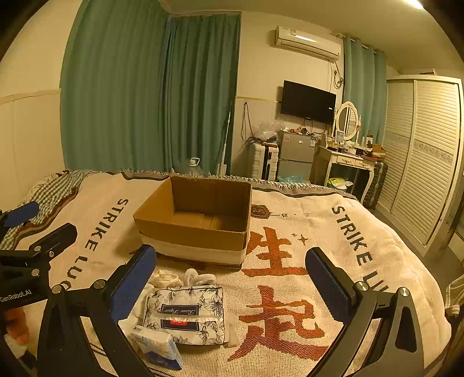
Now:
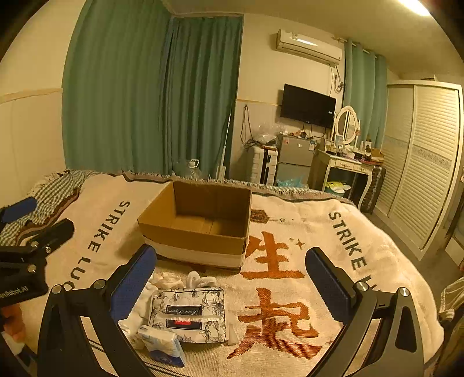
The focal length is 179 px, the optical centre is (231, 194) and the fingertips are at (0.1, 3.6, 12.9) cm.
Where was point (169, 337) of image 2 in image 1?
[163, 338]
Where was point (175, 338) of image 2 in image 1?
[170, 339]
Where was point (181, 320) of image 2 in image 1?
[176, 320]
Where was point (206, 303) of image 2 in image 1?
[204, 302]
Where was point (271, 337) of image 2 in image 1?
[274, 338]
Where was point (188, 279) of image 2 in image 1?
[186, 277]
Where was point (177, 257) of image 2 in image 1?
[174, 254]
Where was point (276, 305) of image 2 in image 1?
[279, 304]
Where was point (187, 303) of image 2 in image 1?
[184, 302]
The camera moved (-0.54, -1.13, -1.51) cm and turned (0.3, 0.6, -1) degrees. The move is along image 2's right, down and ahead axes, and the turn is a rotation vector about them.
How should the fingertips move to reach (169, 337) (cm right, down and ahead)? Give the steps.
Match in image 1: (163, 338)
Lens distortion: too large to triangulate
Depth: about 15.9 cm
Right of the camera: about -7.8 cm
Down from the camera: about 17.8 cm
Offset = (right, down, depth) - fingertips = (-7.8, 17.8, 15.9) - (0.1, 3.6, 12.9) = (-7.9, 14.2, 3.0) cm
Would closing now pinch that exact spot? no
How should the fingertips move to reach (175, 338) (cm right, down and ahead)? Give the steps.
Match in image 1: (170, 339)
Lens distortion: too large to triangulate
Depth: about 16.0 cm
Right of the camera: about -7.0 cm
Down from the camera: about 17.9 cm
Offset = (right, down, depth) - fingertips = (-7.0, 17.9, 16.0) - (0.1, 3.6, 12.9) = (-7.1, 14.3, 3.1) cm
Would closing now pinch that exact spot? no
